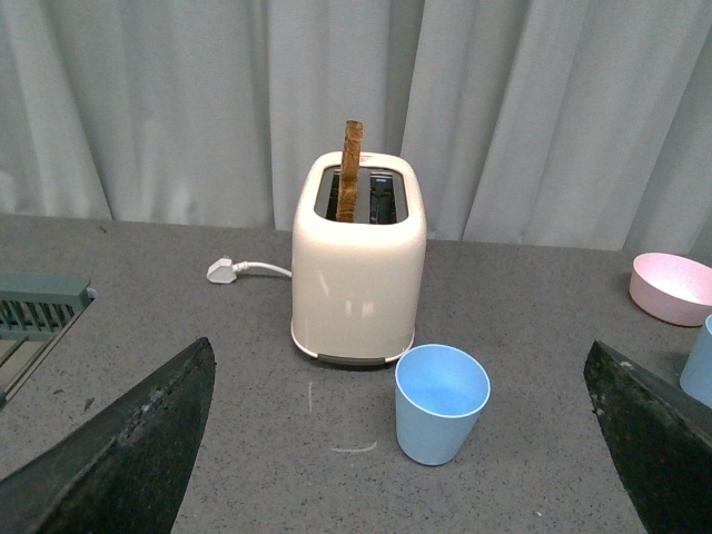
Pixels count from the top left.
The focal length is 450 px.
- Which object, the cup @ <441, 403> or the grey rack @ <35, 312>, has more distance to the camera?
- The grey rack
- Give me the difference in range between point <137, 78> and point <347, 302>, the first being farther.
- 19.0 cm
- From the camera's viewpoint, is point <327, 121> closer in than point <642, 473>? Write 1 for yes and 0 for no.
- 0
